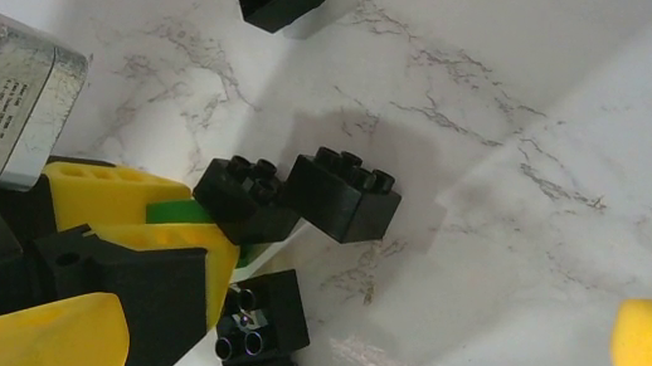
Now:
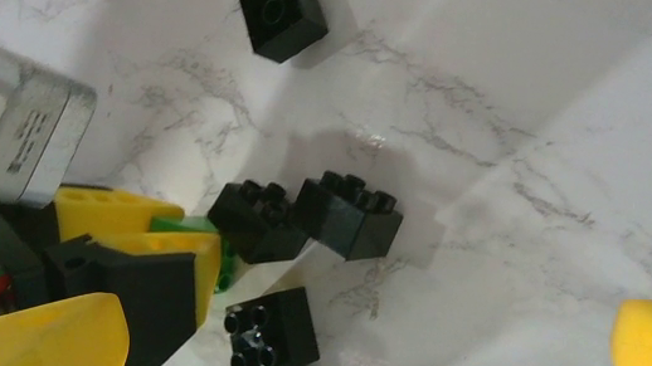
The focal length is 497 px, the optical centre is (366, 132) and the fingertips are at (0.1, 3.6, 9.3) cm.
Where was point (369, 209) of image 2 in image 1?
[366, 188]
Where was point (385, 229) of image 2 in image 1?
[382, 210]
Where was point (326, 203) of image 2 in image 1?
[320, 181]
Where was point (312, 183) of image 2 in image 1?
[306, 160]
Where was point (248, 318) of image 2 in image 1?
[234, 301]
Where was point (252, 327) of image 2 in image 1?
[238, 311]
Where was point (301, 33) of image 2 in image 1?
[296, 0]
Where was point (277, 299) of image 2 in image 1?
[265, 283]
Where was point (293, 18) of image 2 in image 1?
out of view
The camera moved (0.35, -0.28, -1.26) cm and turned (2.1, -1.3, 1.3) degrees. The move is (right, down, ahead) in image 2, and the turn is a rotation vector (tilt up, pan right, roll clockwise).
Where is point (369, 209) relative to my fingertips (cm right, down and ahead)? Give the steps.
In image 1: (366, 188)
Lens distortion: small
With the camera's turn undone = (366, 188) rotated by (-2.1, 1.3, -1.3) degrees = (379, 206)
Shift in x = 379 − 369 = 10 px
Pixels from centre = 379 − 366 = 13 px
Depth = (focal length × move right − pixels from centre × move ahead) / shift = (497 × 0.35 − 13 × (-1.26)) / 10 = (173.95 − (-16.38)) / 10 = 190.33 / 10 = 19.0 cm
Right of the camera = (x − centre x) × depth / focal length = (369 − 366) × 19.0 / 497 = 0.1 cm
Down from the camera = (y − centre y) × depth / focal length = (209 − 132) × 19.0 / 497 = 2.9 cm
From the fingertips = (right, down, depth) − fingertips = (0.1, 2.9, 19.0) − (0.1, 3.6, 9.3) = (0.0, -0.7, 9.7) cm
Between the fingers? no
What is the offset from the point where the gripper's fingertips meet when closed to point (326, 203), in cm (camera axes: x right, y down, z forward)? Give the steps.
In image 1: (320, 181)
Lens distortion: small
With the camera's turn undone = (320, 181) rotated by (-2.1, 1.3, -1.3) degrees = (333, 200)
Shift in x = 333 − 326 = 7 px, too small to triangulate
Depth by eye ≈ 18.5 cm
Right of the camera = (x − centre x) × depth / focal length = (326 − 366) × 18.5 / 497 = -1.5 cm
Down from the camera = (y − centre y) × depth / focal length = (203 − 132) × 18.5 / 497 = 2.6 cm
From the fingertips = (right, down, depth) − fingertips = (-1.5, 2.6, 18.5) − (0.1, 3.6, 9.3) = (-1.6, -1.0, 9.2) cm
Between the fingers? no
